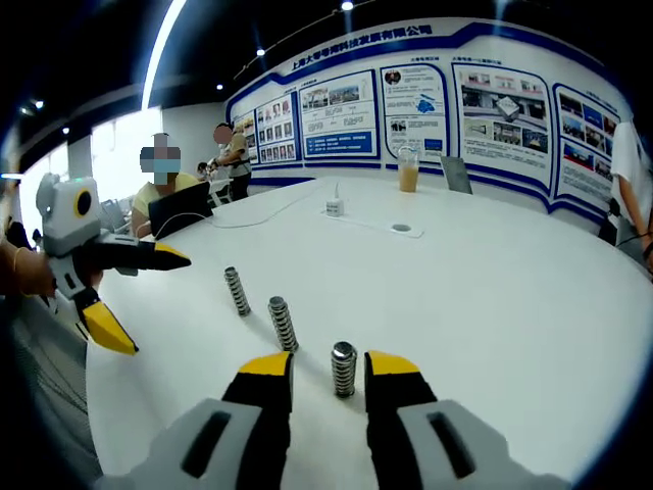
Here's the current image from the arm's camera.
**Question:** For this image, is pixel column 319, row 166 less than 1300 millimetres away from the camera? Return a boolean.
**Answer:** False

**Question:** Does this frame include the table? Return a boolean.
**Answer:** True

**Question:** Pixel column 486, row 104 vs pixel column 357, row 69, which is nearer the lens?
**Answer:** pixel column 486, row 104

